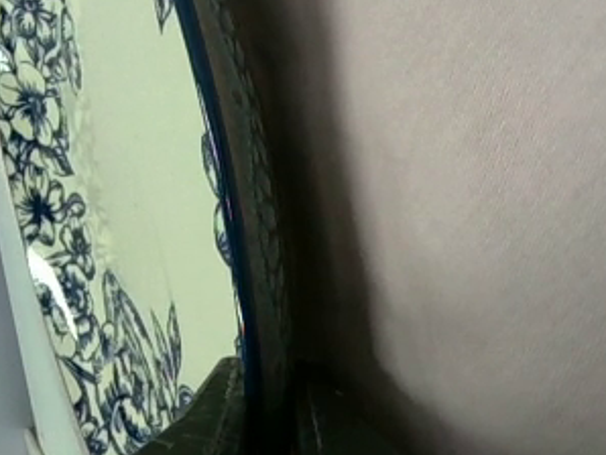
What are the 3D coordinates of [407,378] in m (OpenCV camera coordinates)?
(0.015, 0.022, 0.117)

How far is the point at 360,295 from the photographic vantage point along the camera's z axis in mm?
124

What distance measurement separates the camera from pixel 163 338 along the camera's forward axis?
21.3 centimetres

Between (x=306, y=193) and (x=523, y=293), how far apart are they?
49 mm

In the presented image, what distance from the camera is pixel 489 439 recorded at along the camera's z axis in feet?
0.339

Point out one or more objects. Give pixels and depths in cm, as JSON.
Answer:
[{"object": "cloth", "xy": [604, 86], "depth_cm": 7.7}, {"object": "plate", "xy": [116, 124], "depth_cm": 21.3}]

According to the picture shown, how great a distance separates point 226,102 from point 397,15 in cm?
2.8

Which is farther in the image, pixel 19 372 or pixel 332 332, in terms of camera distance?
pixel 19 372

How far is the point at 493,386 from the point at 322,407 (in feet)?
0.084

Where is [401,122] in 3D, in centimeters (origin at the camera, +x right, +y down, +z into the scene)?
(1.3, -1.4, 10.6)

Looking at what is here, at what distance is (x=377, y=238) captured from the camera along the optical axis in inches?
4.60

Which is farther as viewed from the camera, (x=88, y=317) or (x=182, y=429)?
(x=88, y=317)

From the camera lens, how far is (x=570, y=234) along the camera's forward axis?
8.5cm

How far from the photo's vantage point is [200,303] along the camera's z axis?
18.1cm

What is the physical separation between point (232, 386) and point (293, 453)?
0.017 m

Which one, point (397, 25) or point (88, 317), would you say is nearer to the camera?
point (397, 25)

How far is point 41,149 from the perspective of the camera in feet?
0.928

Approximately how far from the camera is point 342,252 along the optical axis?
0.415ft
